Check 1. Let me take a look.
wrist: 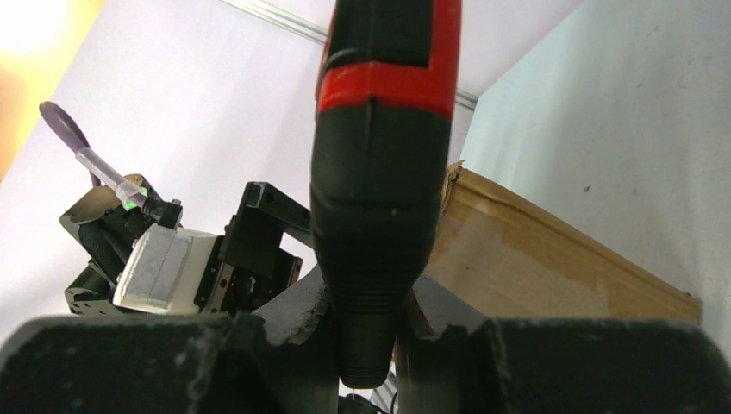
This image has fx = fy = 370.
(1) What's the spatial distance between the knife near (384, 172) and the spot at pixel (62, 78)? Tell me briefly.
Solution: The distance is about 1086 mm.
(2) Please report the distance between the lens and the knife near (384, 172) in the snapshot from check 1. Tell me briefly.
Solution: Roughly 58 mm.
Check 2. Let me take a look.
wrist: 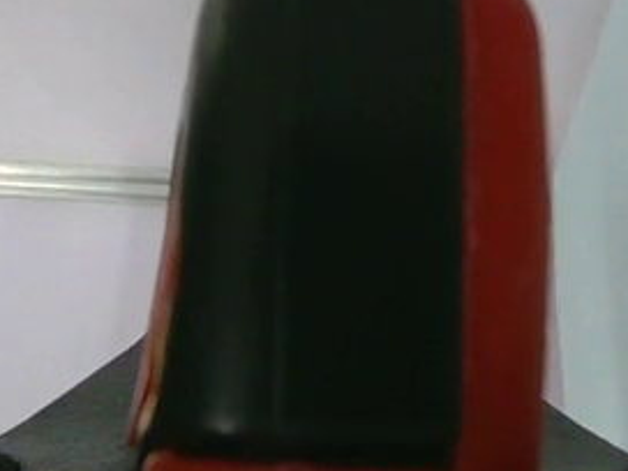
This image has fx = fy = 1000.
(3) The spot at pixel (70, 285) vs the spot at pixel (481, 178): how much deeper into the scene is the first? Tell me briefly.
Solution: Around 978 mm deeper.
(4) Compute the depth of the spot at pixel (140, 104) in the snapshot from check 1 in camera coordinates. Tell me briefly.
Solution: The depth is 859 mm.
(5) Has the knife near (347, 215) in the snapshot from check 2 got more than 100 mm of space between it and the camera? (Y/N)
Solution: N
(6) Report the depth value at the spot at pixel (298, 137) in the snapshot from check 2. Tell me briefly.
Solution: 66 mm from the camera.
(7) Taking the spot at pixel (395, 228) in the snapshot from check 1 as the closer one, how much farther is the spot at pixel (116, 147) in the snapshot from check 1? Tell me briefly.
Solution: It's 779 mm deeper.
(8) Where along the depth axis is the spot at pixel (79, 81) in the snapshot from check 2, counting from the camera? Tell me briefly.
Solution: Maybe 943 mm.
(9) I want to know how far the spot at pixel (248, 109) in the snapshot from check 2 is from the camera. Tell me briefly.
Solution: Roughly 66 mm.
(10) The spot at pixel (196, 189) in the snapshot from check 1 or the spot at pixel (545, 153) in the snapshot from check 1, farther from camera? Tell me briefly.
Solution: The spot at pixel (196, 189) in the snapshot from check 1, by depth.
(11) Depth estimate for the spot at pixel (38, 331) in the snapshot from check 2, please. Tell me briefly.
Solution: The spot at pixel (38, 331) in the snapshot from check 2 sits about 1018 mm away.
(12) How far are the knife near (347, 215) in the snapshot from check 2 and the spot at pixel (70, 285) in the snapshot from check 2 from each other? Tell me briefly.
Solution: Around 1014 mm, point to point.
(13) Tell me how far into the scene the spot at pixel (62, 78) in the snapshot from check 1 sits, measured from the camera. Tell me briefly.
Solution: The camera is 835 mm from the spot at pixel (62, 78) in the snapshot from check 1.
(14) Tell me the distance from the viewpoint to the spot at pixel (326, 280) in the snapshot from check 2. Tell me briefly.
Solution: Depth: 63 mm.
